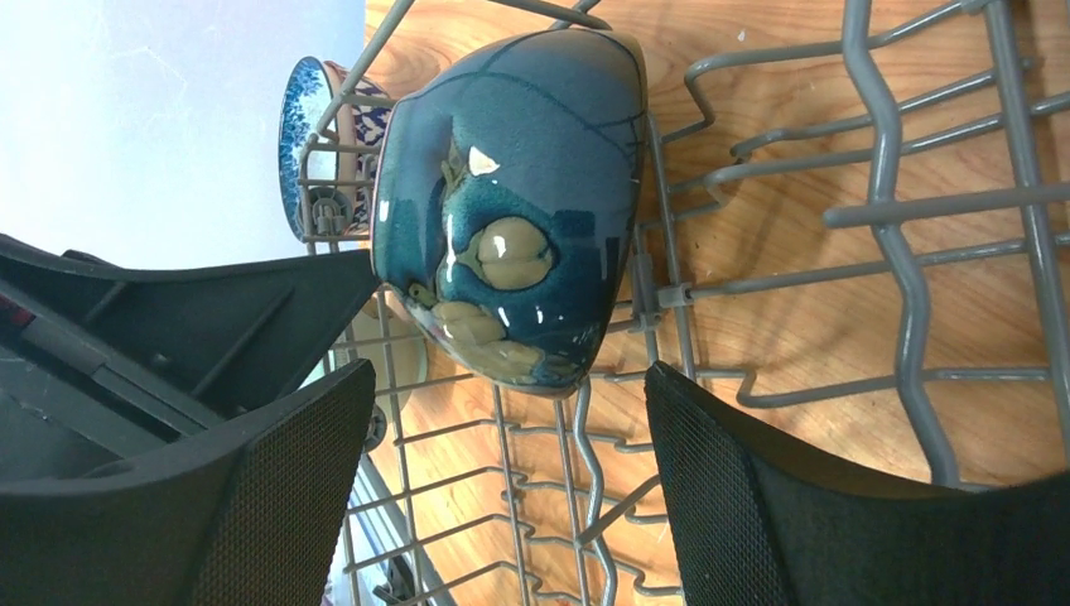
Teleop here, how wide is the bowl so I can set the jaws? Answer in a sentence. Answer: In reality, the bowl is 7 cm wide.
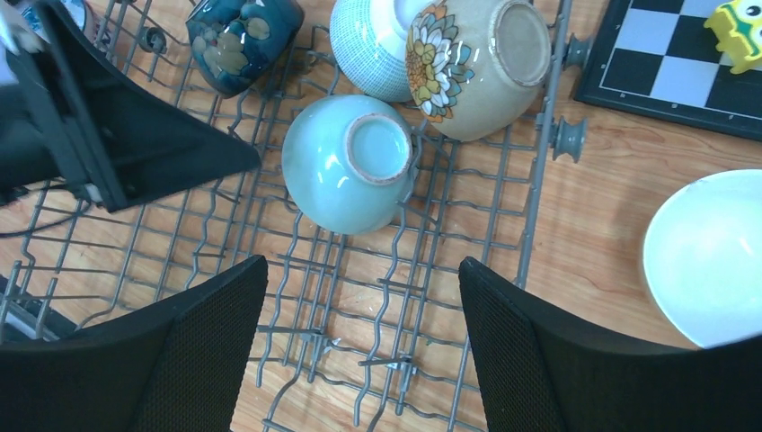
Teleop here, how wide is the pale green bowl at x=346, y=175 so I can set the jaws? Answer in a sentence. Answer: In reality, the pale green bowl at x=346, y=175 is 11 cm wide.
